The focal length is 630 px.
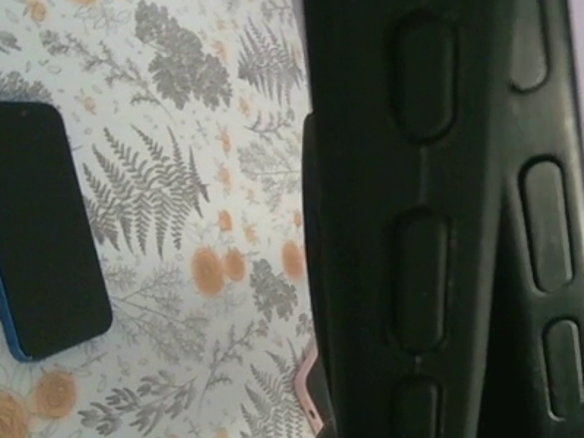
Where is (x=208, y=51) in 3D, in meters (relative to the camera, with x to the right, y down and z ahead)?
(-0.075, -0.156, 0.608)

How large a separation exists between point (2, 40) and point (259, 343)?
31.3 centimetres

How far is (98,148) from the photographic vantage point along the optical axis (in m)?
0.46

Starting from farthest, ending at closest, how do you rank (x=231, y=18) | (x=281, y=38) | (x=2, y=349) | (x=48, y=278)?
(x=281, y=38) > (x=231, y=18) > (x=48, y=278) > (x=2, y=349)

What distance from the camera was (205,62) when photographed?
0.60 metres

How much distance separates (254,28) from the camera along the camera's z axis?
702mm

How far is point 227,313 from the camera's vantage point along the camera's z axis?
54.3 centimetres

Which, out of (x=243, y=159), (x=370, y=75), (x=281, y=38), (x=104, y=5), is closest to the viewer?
(x=370, y=75)

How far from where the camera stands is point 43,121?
0.41 m

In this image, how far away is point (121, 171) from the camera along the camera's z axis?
47.2cm

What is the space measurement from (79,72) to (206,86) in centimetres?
15.1

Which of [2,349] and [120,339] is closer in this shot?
[2,349]

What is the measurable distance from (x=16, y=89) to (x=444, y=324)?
1.343 ft

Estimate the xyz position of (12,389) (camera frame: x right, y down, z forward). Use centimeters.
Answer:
(-14.7, 9.1, 36.2)

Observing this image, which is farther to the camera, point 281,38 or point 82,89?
point 281,38

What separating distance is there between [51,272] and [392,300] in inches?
14.67

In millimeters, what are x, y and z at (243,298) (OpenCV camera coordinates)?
(-40, 70, 568)

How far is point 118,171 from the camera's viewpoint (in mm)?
470

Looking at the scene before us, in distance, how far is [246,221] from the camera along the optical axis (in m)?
0.60

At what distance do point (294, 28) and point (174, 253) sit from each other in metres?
0.40

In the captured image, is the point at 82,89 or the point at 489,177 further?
the point at 82,89

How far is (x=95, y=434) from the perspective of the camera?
402 millimetres
